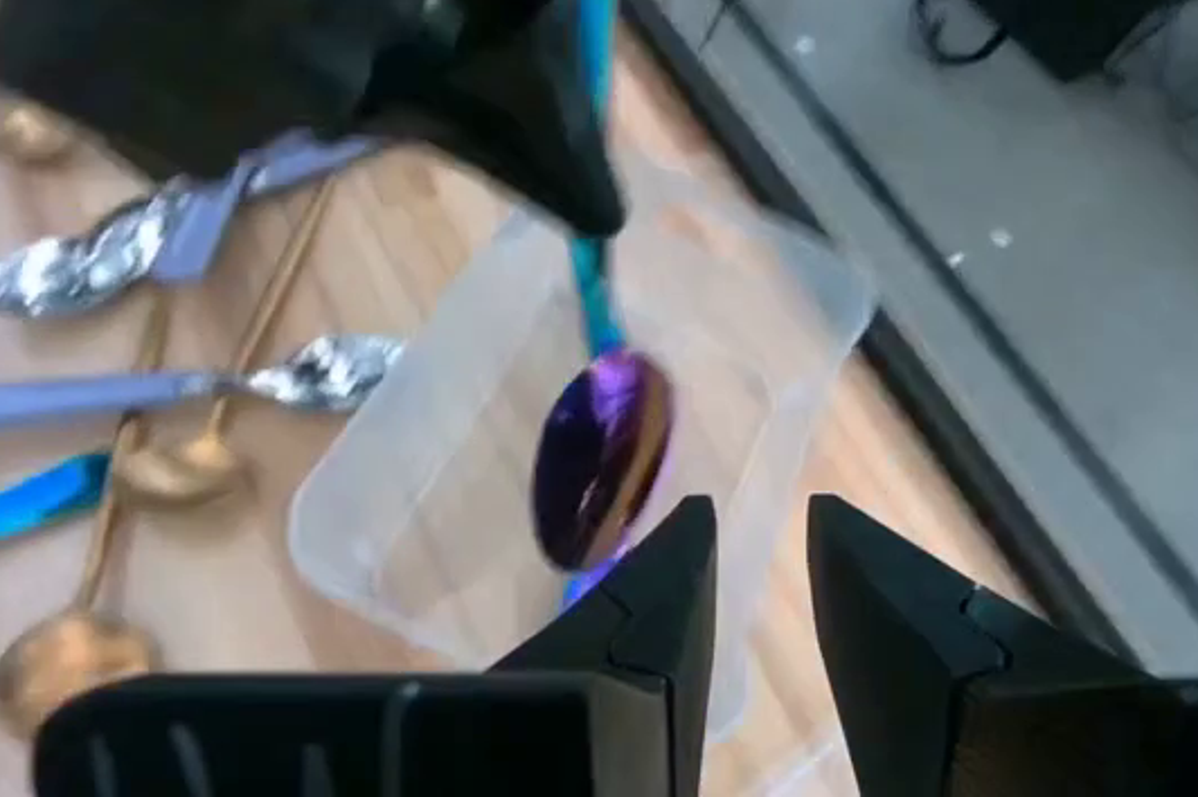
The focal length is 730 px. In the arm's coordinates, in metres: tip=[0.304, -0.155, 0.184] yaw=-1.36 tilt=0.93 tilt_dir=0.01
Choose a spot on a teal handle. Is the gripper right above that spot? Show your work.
Teal handle: pixel (55, 494)
Where the gripper would land: (600, 704)
Gap right in the image ≈ -0.193 m
Gap up in the image ≈ 0.059 m
Image right, in the arm's axes = (cos(yaw), sin(yaw)) = (cos(-1.36), sin(-1.36)) = (0.209, -0.978)
Image up, in the arm's axes = (-sin(yaw), cos(yaw)) = (0.978, 0.209)
Move = gap right × image right + gap up × image up = -0.193 × (0.209, -0.978) + 0.059 × (0.978, 0.209) = (0.017, 0.201) m
Target = tip + move = (0.304, -0.155) + (0.017, 0.201) = (0.321, 0.046) m
Length of the move = √(0.017² + 0.201²) = 0.202 m
Lined up (within 0.02 m)? 0.202 ≥ 0.02, so no
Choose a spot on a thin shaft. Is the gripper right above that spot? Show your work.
Thin shaft: pixel (129, 440)
Where the gripper would land: (600, 704)
Gap right in the image ≈ -0.179 m
Gap up in the image ≈ 0.081 m
Image right, in the arm's axes = (cos(yaw), sin(yaw)) = (cos(-1.36), sin(-1.36)) = (0.209, -0.978)
Image up, in the arm's axes = (-sin(yaw), cos(yaw)) = (0.978, 0.209)
Move = gap right × image right + gap up × image up = -0.179 × (0.209, -0.978) + 0.081 × (0.978, 0.209) = (0.042, 0.192) m
Target = tip + move = (0.304, -0.155) + (0.042, 0.192) = (0.346, 0.037) m
Length of the move = √(0.042² + 0.192²) = 0.197 m
Lined up (within 0.02 m)? 0.197 ≥ 0.02, so no
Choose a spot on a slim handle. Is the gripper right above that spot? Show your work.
Slim handle: pixel (39, 401)
Where the gripper would land: (600, 704)
Gap right in the image ≈ -0.204 m
Gap up in the image ≈ 0.087 m
Image right, in the arm's axes = (cos(yaw), sin(yaw)) = (cos(-1.36), sin(-1.36)) = (0.209, -0.978)
Image up, in the arm's axes = (-sin(yaw), cos(yaw)) = (0.978, 0.209)
Move = gap right × image right + gap up × image up = -0.204 × (0.209, -0.978) + 0.087 × (0.978, 0.209) = (0.042, 0.218) m
Target = tip + move = (0.304, -0.155) + (0.042, 0.218) = (0.346, 0.063) m
Length of the move = √(0.042² + 0.218²) = 0.222 m
Lined up (within 0.02 m)? 0.222 ≥ 0.02, so no
